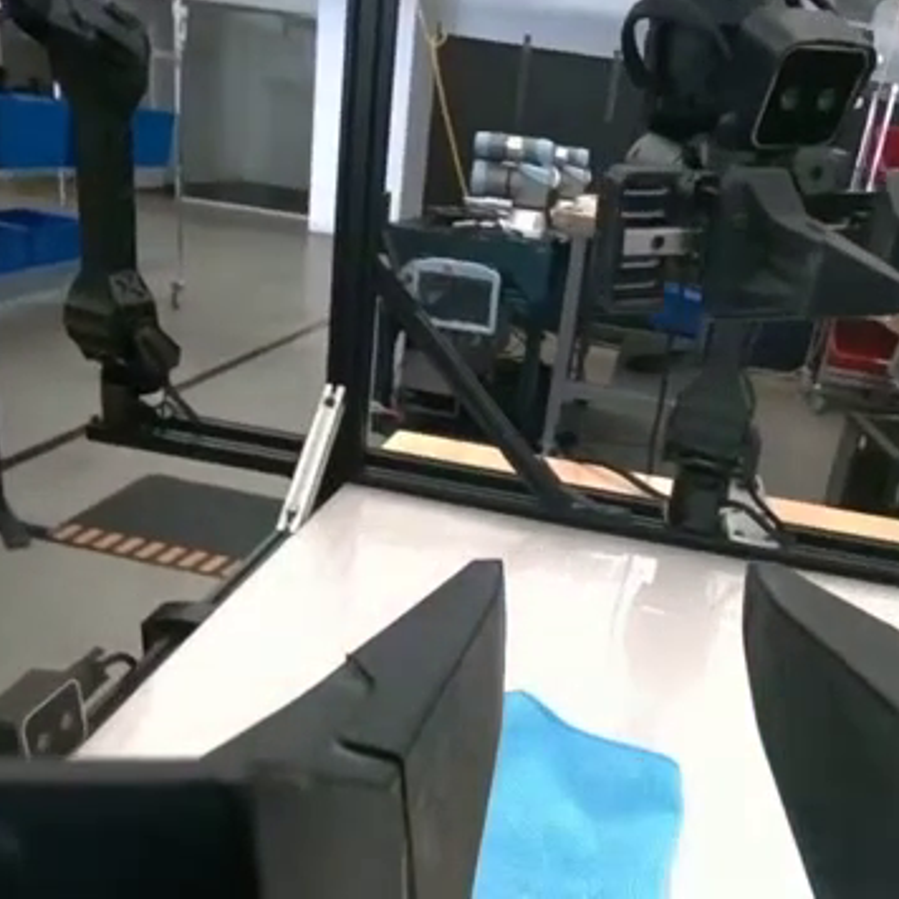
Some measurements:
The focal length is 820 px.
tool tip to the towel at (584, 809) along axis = 10.5 in.
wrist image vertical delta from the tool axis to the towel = Down 11.9 in.
